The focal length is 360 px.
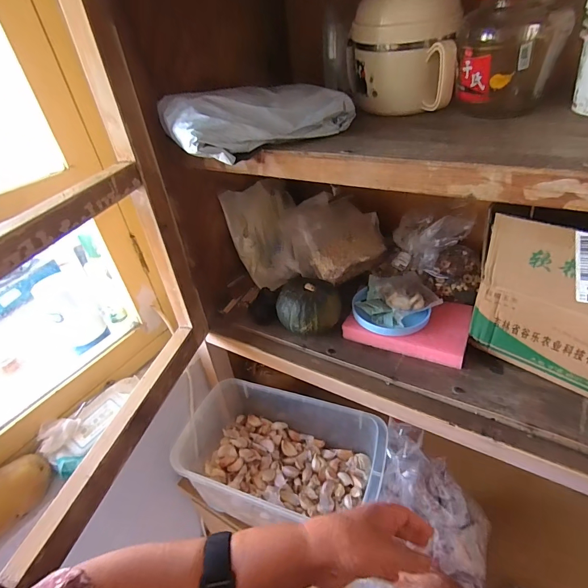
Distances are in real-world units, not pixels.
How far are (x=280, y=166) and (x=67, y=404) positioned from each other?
0.523 meters

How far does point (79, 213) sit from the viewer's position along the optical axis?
35.0 centimetres

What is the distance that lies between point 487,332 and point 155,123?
1.729ft

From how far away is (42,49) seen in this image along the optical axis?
0.454 m

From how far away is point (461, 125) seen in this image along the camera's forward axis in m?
0.443

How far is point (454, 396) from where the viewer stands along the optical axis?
18.48 inches

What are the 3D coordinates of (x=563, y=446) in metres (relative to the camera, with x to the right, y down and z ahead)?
(0.310, 0.175, 0.411)

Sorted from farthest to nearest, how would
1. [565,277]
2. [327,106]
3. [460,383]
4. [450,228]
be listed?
[450,228] > [460,383] > [327,106] > [565,277]

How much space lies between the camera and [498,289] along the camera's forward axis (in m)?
0.461

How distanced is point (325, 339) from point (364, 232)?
21.2 cm

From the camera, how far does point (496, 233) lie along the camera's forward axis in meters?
0.426

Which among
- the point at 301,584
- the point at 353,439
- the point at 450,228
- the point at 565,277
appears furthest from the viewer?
the point at 353,439

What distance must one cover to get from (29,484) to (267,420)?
1.283ft

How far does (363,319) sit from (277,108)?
32.5 cm

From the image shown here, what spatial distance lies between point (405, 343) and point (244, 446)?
0.366 metres

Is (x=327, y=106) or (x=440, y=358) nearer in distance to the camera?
(x=327, y=106)

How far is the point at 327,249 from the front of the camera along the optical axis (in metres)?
0.614

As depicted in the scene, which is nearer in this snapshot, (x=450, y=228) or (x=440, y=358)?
(x=440, y=358)

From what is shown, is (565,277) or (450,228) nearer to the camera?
(565,277)

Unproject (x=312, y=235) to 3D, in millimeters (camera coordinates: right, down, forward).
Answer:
(32, -100, 618)

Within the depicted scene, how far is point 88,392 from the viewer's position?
0.621 m

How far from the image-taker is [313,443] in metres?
0.706

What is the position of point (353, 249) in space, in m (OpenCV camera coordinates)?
(0.104, -0.078, 0.629)
